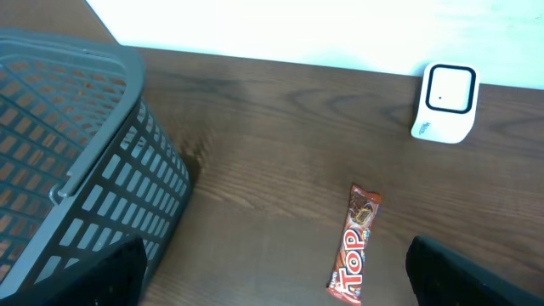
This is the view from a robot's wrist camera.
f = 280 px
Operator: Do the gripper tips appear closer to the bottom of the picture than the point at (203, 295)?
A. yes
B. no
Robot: B
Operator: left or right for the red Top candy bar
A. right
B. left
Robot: A
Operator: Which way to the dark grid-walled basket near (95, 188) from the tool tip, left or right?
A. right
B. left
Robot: B
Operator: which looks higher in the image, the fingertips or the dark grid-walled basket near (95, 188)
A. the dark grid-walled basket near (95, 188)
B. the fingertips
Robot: A
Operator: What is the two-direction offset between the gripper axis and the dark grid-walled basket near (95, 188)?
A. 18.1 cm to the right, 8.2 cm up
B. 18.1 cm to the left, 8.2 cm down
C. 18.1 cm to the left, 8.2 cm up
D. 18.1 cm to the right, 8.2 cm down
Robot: B
